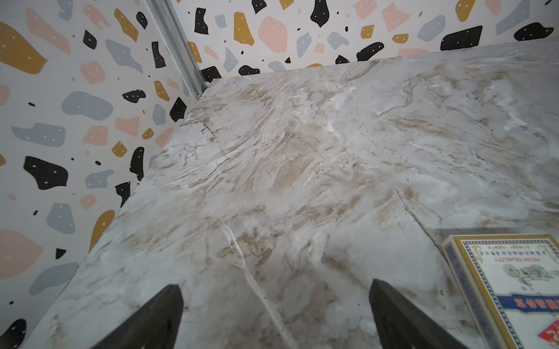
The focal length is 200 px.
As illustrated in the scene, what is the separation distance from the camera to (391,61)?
1.172 ft

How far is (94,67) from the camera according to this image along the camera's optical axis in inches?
11.16

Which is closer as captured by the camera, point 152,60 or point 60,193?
point 60,193

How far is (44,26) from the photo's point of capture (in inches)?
9.21

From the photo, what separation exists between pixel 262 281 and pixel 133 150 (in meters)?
0.320

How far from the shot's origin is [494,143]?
209mm

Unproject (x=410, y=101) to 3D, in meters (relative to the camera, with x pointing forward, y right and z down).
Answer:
(0.278, 0.190, -0.107)

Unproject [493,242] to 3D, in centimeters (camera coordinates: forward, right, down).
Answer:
(13.8, 15.3, 4.0)

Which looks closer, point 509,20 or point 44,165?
point 44,165

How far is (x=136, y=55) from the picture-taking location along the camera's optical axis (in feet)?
1.124

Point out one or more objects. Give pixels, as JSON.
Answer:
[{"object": "printed card box", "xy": [508, 287]}]

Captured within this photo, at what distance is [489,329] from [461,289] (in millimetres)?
22

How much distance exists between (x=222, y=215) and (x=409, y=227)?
7.17 inches

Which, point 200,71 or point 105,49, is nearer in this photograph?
point 105,49

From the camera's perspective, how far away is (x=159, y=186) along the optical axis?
10.45 inches

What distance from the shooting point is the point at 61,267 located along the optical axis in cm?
24.7

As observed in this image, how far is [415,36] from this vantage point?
34.6 cm

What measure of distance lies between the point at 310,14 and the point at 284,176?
300mm
